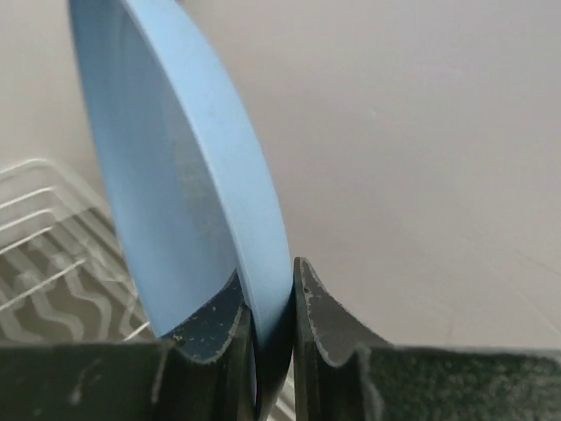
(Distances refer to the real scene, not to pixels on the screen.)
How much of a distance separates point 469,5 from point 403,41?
47mm

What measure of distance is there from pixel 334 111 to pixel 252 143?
9.56 inches

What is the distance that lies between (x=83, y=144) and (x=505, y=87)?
42.1 centimetres

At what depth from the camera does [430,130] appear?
0.931ft

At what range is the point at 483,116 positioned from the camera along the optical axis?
25.6cm

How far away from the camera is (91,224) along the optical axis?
1.641 ft

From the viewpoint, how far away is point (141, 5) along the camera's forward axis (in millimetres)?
101

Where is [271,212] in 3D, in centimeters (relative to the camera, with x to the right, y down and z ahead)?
(-0.2, 0.0, 10.2)

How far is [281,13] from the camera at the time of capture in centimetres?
32.7

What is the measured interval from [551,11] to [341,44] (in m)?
0.137

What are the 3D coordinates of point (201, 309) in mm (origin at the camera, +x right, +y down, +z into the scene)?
(-19, 24, 94)

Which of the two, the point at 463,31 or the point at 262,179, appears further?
the point at 463,31

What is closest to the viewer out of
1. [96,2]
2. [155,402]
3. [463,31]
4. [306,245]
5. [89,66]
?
[155,402]

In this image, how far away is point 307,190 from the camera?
0.389 metres

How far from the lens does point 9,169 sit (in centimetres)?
40.1

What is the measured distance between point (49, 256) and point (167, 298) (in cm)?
31.0

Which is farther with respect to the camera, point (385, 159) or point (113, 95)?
point (385, 159)

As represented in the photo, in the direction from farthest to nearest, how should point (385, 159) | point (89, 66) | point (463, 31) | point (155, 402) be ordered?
point (385, 159) → point (463, 31) → point (89, 66) → point (155, 402)

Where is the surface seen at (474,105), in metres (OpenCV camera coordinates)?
(0.129, -0.070, 0.257)

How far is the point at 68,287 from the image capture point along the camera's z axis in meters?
0.444

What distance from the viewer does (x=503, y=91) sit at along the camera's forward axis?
0.244 metres

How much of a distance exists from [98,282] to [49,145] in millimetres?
160

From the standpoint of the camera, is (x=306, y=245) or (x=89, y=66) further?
(x=306, y=245)
